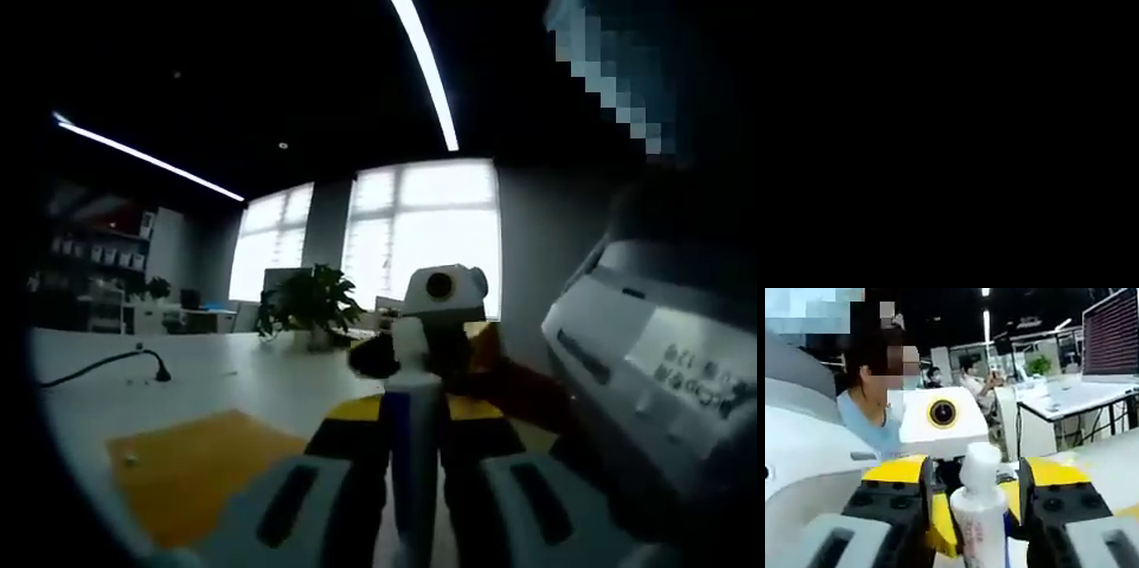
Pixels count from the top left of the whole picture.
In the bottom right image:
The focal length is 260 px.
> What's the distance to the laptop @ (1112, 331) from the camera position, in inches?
22.2 inches
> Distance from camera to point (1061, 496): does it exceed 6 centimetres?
Yes
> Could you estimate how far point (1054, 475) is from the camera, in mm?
94 millimetres
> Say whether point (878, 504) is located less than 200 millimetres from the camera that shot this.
Yes
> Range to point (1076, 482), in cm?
8.7 centimetres
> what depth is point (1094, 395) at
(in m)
0.646 metres
